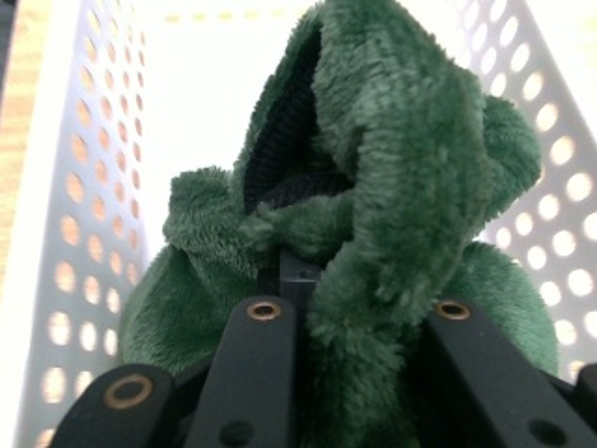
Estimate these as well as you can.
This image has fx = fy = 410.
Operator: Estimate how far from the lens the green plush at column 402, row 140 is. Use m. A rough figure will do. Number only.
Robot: 0.07
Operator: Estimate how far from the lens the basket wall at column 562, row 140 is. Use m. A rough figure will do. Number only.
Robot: 0.14
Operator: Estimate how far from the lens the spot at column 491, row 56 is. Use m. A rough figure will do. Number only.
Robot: 0.17
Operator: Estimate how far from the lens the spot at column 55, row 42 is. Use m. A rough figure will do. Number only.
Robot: 0.13
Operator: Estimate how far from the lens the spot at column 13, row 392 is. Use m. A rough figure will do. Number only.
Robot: 0.09
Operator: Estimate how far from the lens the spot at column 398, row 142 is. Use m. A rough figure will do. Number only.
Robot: 0.07
